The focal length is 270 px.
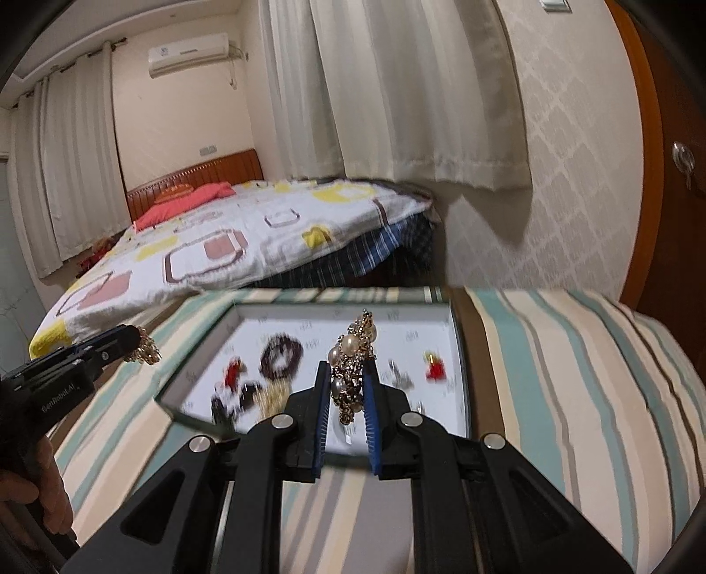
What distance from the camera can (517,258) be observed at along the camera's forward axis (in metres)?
0.71

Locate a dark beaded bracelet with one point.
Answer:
(282, 355)

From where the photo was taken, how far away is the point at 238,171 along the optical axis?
2.31 meters

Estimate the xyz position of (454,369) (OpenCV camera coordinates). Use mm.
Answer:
(119, 72, 270)

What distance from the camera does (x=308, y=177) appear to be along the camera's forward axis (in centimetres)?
139.4

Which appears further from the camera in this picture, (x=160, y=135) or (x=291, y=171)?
(x=160, y=135)

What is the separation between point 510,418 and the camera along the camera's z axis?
20.6cm

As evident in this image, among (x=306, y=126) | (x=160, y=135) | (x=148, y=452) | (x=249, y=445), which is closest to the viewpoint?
(x=249, y=445)

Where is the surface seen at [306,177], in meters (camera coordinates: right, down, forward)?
(-0.214, -0.706, 1.409)

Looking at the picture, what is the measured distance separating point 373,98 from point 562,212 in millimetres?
712

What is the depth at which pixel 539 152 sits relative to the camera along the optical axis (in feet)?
1.63

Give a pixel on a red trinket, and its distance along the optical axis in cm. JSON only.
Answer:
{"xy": [233, 370], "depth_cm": 31.0}

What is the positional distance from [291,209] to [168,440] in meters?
0.82

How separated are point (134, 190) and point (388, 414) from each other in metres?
2.85

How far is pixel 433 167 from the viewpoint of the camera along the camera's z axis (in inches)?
30.90

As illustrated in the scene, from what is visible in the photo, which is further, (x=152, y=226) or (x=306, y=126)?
(x=152, y=226)

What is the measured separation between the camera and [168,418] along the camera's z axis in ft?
0.85

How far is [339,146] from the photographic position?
117.0 cm

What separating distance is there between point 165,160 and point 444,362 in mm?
2836
